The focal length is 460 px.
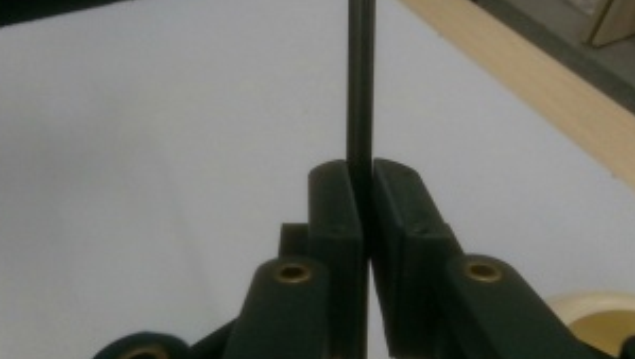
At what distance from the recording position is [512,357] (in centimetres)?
5.1

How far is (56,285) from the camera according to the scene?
0.269m

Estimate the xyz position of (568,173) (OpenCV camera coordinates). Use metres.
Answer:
(0.179, -0.005, 0.330)

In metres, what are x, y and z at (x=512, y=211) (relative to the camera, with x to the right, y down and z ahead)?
(0.130, 0.021, 0.307)

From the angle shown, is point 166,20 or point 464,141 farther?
point 166,20

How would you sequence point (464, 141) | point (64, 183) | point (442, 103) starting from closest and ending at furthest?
1. point (64, 183)
2. point (464, 141)
3. point (442, 103)

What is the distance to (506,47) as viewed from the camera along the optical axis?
0.465 metres

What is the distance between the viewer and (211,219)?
0.300 m

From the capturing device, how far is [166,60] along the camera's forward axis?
0.409m

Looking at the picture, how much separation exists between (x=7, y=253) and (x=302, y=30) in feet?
0.998

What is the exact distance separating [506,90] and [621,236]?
0.493 feet

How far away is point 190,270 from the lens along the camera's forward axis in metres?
0.276

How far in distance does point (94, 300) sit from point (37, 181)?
0.360 feet

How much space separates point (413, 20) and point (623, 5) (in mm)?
1469

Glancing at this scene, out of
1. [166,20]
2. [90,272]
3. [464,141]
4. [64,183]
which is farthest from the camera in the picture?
[166,20]

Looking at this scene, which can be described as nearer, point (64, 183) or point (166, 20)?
point (64, 183)

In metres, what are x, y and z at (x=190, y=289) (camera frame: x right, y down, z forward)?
(-0.074, 0.064, 0.268)

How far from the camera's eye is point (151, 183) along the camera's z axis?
31.8cm

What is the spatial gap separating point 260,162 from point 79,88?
0.178 metres

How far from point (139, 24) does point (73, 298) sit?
0.937ft

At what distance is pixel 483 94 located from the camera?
1.265ft

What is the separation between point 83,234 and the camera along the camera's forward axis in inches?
11.48

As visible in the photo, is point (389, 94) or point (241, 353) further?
point (389, 94)
